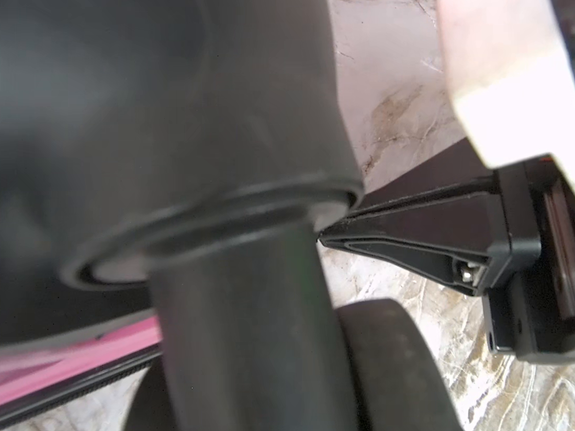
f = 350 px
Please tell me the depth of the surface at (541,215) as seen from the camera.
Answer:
approximately 12.1cm
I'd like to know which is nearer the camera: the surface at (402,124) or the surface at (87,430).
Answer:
the surface at (87,430)
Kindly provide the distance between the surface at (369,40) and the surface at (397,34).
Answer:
approximately 2.8cm
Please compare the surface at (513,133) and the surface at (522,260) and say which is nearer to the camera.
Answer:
the surface at (513,133)
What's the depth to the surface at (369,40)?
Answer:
approximately 29.9cm
